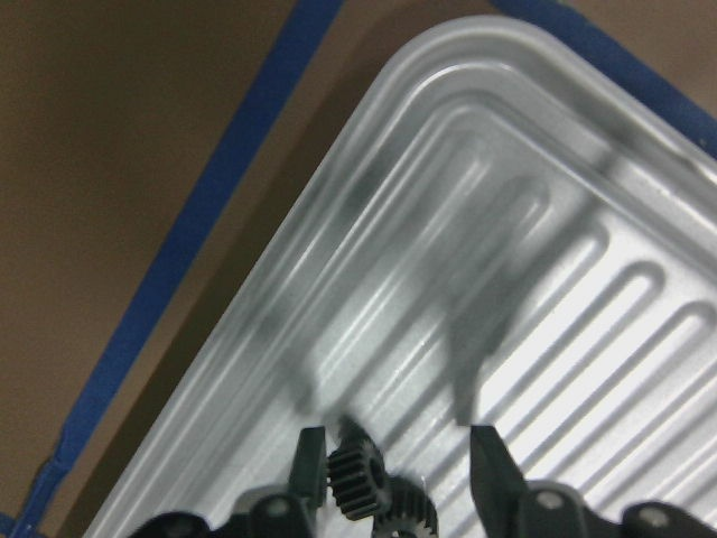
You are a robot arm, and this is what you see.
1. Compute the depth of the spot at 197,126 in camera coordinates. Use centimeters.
About 14.1 centimeters.
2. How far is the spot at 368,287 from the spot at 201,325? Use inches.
About 2.1 inches.
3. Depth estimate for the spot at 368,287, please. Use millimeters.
About 151 millimeters.
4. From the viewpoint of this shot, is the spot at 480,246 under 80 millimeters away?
No.
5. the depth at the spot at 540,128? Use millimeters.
About 132 millimeters.
